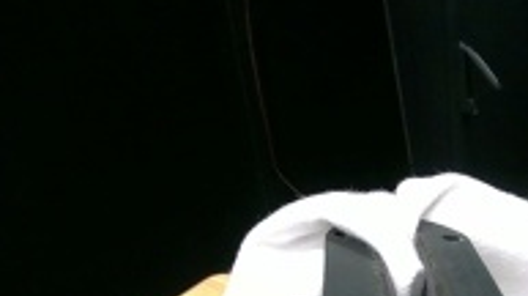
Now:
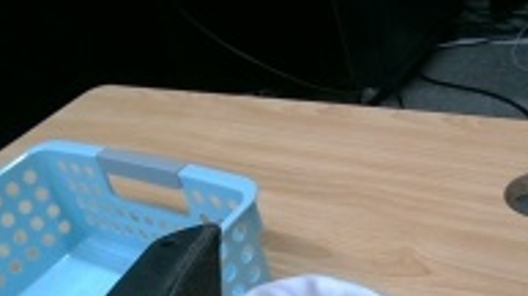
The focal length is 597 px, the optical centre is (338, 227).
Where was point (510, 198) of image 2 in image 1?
out of view
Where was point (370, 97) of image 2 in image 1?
hidden
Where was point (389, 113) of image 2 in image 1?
out of view
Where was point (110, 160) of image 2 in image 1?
out of view
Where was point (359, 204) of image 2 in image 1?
out of view
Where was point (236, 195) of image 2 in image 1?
out of view
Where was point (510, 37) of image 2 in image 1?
out of view
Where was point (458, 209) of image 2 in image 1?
out of view
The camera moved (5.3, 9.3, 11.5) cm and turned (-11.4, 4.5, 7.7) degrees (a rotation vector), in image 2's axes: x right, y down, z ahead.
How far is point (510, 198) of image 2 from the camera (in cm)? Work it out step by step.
Match in image 1: out of view, so can't triangulate
Depth by eye: about 40.2 cm
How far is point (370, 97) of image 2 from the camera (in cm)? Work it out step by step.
Match in image 1: hidden, so can't triangulate
Depth by eye: about 173.2 cm
